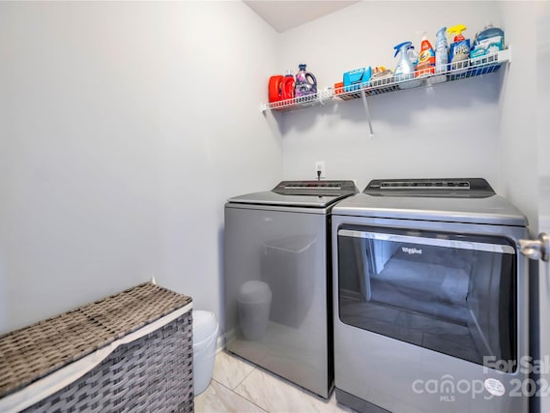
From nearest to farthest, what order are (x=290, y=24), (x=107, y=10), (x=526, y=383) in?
(x=526, y=383), (x=107, y=10), (x=290, y=24)

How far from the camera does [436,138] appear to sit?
1665 mm

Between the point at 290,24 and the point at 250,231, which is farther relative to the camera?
the point at 290,24

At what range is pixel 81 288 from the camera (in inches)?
41.7

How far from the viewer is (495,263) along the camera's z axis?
3.09 feet

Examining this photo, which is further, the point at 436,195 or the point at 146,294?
the point at 436,195

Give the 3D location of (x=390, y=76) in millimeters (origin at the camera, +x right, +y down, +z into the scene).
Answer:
(697, -780, 1540)

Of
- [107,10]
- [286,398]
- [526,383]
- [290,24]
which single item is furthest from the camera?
[290,24]

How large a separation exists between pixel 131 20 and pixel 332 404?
84.1 inches

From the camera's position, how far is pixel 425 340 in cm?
108

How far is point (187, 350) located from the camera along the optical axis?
44.4 inches

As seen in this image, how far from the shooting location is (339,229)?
4.10ft

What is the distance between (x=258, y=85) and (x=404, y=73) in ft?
3.46

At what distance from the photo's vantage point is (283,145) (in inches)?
91.1

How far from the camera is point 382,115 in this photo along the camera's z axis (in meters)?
1.83

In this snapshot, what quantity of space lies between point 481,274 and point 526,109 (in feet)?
2.18

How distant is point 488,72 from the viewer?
4.69 feet

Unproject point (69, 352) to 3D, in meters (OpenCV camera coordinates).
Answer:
(-0.63, 0.45, 0.78)

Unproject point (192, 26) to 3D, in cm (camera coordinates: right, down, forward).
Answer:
(-48, -106, 150)

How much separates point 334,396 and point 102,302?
1.24 metres

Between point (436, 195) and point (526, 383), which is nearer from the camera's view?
point (526, 383)

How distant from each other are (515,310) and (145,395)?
140 centimetres

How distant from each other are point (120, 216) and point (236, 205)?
24.9 inches
